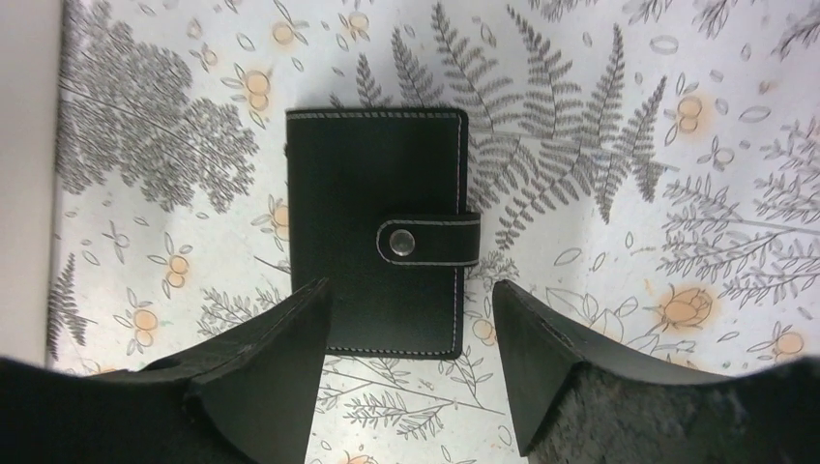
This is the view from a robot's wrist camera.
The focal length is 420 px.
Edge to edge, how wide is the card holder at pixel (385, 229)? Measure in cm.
I'd say 7.7 cm.
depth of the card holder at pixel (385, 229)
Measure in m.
Roughly 0.162 m from the viewpoint.
